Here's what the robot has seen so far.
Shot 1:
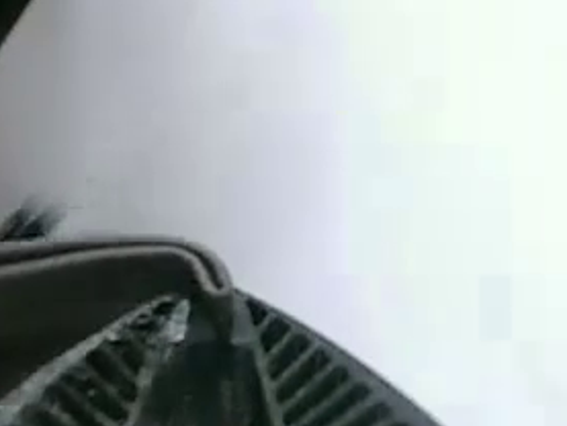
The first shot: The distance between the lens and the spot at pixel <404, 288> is 79.6 cm.
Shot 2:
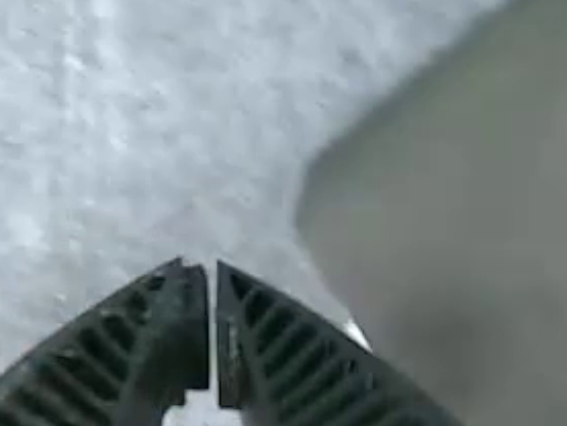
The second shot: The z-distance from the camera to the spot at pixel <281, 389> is 11.0 cm.
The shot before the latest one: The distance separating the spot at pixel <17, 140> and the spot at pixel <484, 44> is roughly 86.1 cm.
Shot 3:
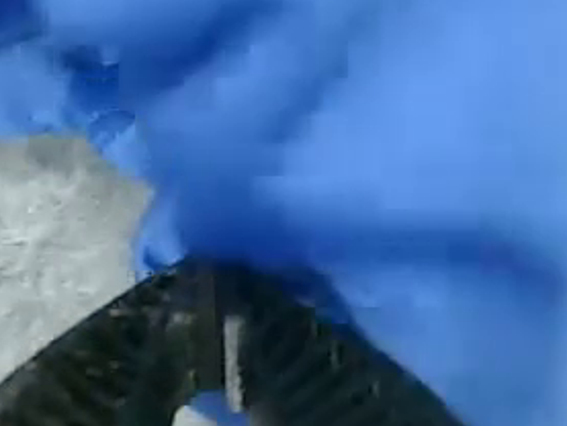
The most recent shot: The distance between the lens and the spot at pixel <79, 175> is 16.2 cm.
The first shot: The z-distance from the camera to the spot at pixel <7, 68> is 149.7 cm.
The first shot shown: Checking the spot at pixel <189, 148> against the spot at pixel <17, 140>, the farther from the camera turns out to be the spot at pixel <17, 140>.
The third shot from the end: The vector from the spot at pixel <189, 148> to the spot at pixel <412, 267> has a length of 40.3 cm.
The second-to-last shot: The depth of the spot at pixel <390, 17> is 23.7 cm.
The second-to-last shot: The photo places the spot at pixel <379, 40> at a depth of 23.9 cm.
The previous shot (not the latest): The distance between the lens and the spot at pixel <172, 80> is 23.9 cm.
